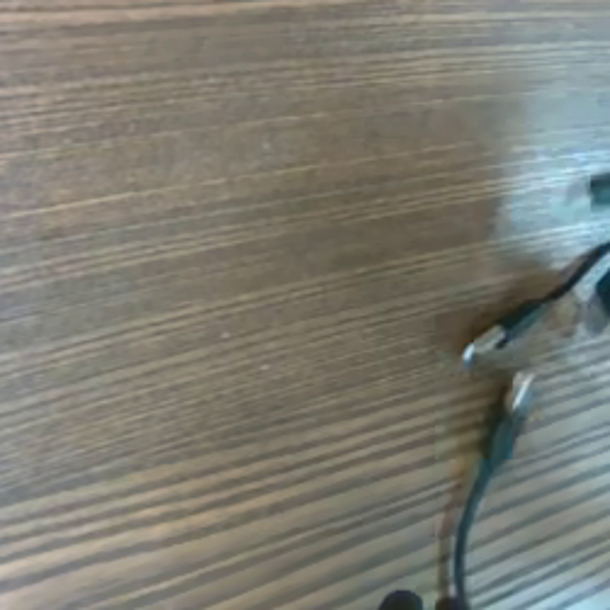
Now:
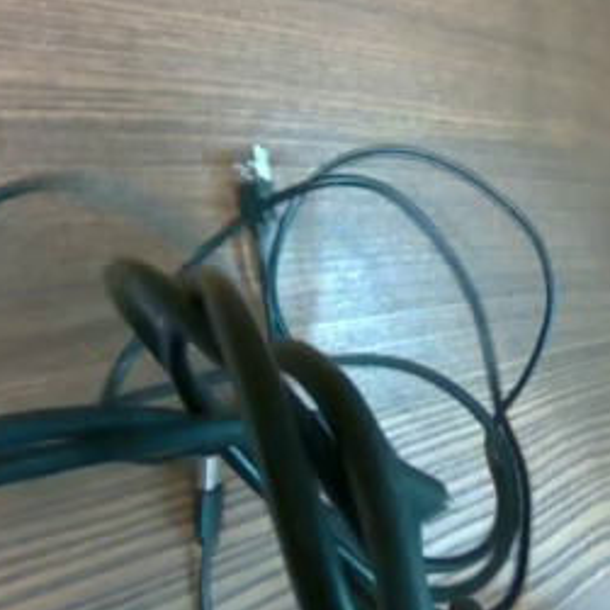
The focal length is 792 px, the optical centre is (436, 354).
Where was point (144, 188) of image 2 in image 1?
[351, 81]
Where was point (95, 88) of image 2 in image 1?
out of view
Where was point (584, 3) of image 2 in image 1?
out of view
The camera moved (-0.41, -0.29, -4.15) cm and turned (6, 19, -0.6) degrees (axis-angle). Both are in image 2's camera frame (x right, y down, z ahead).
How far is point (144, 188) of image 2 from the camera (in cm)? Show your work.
In image 1: (351, 81)
Lens distortion: small
With the camera's turn undone = (351, 81) rotated by (-6, -19, 0.6) degrees = (75, 148)
Shift in x = 75 - 144 = -69 px
Pixels from centre = 75 - 436 = -361 px
Depth = (focal length * move right - pixels from centre * move ahead) / shift = (792 * (-0.41) - (-361) * (-4.15)) / (-69) = (-324.72 - 1498.15) / (-69) = -1822.87 / (-69) = 26.4 cm
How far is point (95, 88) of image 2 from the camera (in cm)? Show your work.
In image 1: out of view, so can't triangulate
Depth by eye ≈ 25.9 cm
